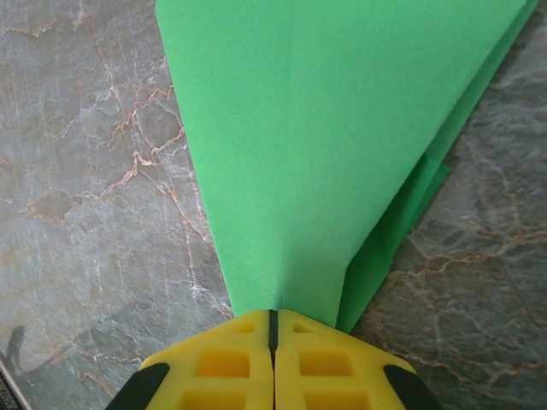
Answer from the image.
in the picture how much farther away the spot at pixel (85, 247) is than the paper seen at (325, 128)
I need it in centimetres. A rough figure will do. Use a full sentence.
The range offset of the spot at pixel (85, 247) beyond the paper seen at (325, 128) is 9 centimeters.
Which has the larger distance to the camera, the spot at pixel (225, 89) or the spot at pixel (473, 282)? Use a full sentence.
As for the spot at pixel (225, 89) and the spot at pixel (473, 282), the farther away is the spot at pixel (225, 89).
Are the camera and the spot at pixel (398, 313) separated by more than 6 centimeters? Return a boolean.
true
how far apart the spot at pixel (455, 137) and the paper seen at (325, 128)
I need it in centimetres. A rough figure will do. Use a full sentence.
The distance separating the spot at pixel (455, 137) and the paper seen at (325, 128) is roughly 3 centimeters.
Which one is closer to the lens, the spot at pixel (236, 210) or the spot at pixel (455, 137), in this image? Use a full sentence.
Comparing the spot at pixel (236, 210) and the spot at pixel (455, 137), the smaller distance from the camera belongs to the spot at pixel (455, 137).
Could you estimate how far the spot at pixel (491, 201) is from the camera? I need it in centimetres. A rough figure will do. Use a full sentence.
The depth of the spot at pixel (491, 201) is 6 centimeters.
